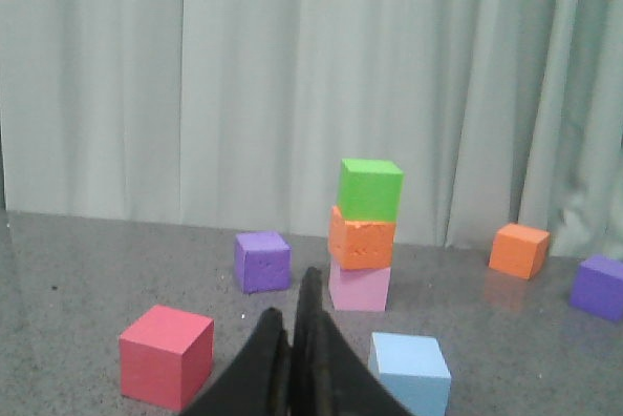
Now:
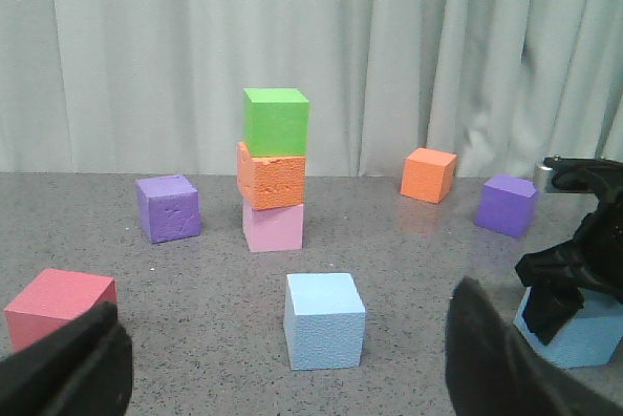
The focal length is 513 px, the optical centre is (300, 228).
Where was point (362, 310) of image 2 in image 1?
[447, 376]
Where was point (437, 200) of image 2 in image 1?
[528, 276]
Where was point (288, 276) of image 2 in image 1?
[373, 335]
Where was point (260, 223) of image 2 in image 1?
[347, 282]
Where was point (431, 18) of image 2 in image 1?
[527, 99]
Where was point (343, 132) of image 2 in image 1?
[432, 203]
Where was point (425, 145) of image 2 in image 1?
[516, 221]
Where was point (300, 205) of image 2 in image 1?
[387, 269]
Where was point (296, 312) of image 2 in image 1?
[380, 370]
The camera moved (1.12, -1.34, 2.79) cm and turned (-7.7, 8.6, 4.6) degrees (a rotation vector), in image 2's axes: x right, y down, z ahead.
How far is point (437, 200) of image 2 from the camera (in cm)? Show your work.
In image 1: (528, 276)
Lens distortion: small
With the camera's turn undone = (528, 276) rotated by (7.7, -8.6, -4.6) degrees = (441, 192)
Shift in y = 192 − 200 = -8 px, too small to triangulate
Depth by eye ≈ 76.3 cm
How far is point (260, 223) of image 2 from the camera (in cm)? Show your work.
In image 1: (347, 282)
Lens distortion: small
With the camera's turn undone = (347, 282) rotated by (7.7, -8.6, -4.6) degrees = (271, 212)
Shift in x = 271 − 260 = 11 px
Pixels from centre = 271 − 300 = -29 px
Depth = (focal length × move right − pixels from centre × move ahead) ÷ shift = (513 × 1.12 − (-29) × 2.79) ÷ 11 = (574.56 − (-80.91)) ÷ 11 = 655.47 ÷ 11 = 59.6 cm
